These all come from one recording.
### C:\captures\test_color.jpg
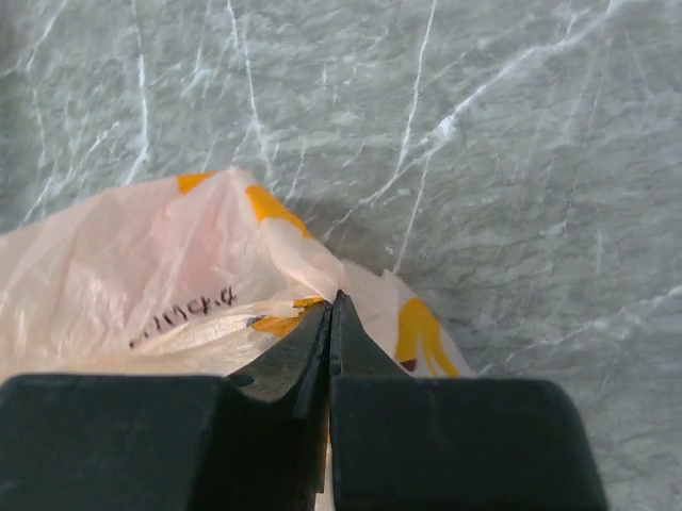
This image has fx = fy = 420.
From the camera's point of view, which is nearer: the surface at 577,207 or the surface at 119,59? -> the surface at 577,207
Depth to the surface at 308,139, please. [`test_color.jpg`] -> roughly 32.9 centimetres
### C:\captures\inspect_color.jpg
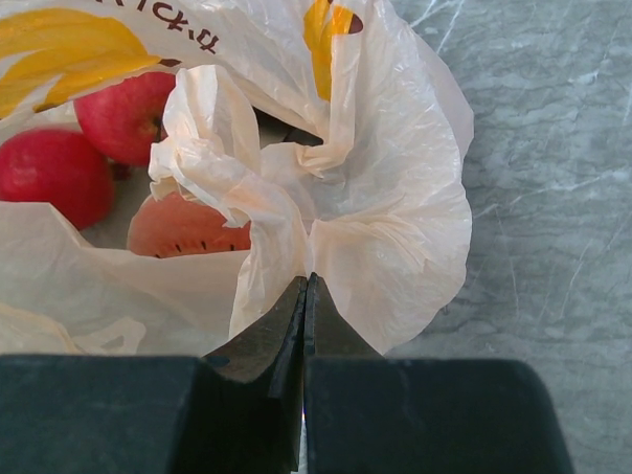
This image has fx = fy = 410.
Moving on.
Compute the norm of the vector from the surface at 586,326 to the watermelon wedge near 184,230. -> roughly 25.0 centimetres
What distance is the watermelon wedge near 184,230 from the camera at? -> roughly 27.2 centimetres
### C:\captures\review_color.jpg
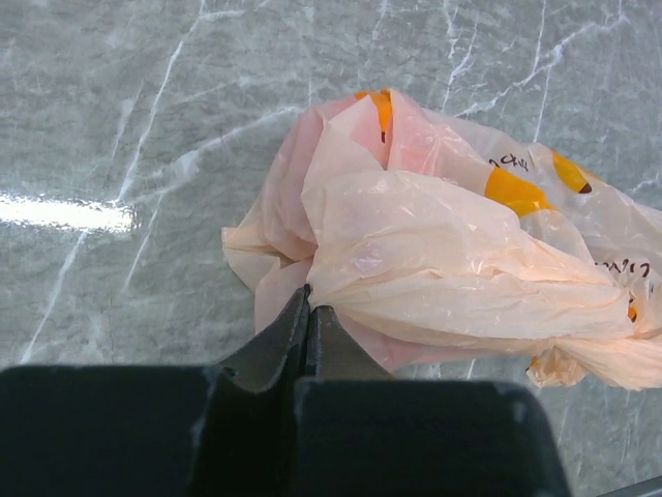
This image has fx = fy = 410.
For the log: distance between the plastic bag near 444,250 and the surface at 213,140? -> roughly 16.6 centimetres
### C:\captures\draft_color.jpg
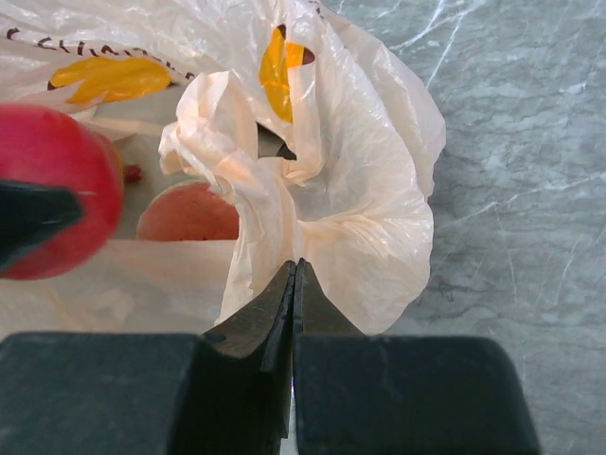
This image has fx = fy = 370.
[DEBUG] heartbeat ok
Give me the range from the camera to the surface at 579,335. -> roughly 23.1 centimetres
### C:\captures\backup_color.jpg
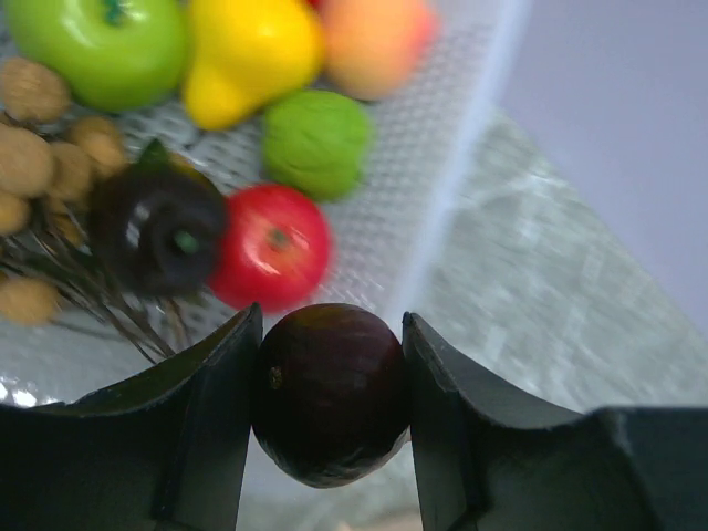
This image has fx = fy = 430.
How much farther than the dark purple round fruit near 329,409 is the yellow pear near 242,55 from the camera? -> roughly 12.1 centimetres
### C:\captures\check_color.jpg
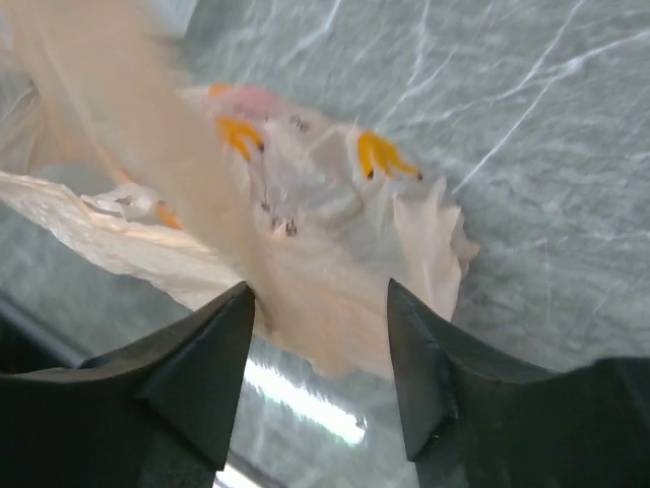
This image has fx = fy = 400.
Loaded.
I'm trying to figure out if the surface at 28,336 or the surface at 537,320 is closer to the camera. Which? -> the surface at 537,320
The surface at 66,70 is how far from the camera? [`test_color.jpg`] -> roughly 40.8 centimetres
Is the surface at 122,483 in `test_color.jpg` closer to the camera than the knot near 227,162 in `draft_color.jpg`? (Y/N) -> Y
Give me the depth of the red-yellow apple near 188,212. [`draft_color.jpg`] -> roughly 26.1 centimetres
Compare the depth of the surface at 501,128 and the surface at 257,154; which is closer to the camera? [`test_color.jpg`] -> the surface at 501,128
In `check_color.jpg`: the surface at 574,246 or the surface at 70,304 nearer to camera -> the surface at 574,246
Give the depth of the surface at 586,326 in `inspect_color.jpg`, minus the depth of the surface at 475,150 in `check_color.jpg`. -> -13.0 centimetres
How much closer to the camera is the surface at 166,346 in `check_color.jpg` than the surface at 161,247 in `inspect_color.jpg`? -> 19.0 centimetres
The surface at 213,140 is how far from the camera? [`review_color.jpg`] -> roughly 24.7 centimetres
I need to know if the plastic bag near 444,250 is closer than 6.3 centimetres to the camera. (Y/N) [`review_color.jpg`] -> N
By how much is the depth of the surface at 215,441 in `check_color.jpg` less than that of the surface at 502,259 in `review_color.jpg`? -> 5.1 centimetres
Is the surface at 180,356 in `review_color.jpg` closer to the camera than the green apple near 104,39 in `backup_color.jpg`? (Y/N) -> N
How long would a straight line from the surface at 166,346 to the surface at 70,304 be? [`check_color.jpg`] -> roughly 46.0 centimetres
